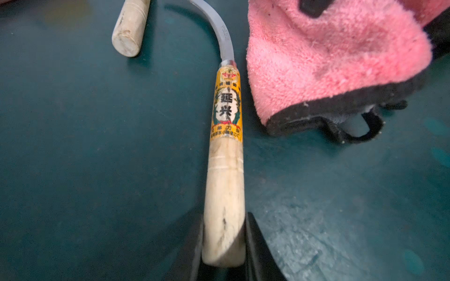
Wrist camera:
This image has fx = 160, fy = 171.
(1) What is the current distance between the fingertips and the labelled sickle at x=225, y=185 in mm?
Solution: Measured at the fingertips, my distance to the labelled sickle at x=225, y=185 is 33 mm.
